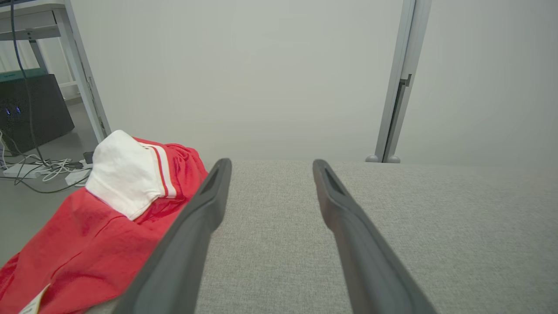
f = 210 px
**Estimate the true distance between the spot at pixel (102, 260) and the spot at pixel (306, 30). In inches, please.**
about 24.8in

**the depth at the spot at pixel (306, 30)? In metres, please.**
about 0.580m

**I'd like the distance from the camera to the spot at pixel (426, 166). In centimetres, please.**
about 42.0cm

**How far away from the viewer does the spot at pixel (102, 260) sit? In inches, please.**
about 7.6in

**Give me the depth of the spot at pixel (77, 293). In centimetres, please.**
about 18.4cm

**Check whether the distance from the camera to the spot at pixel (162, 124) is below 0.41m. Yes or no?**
no

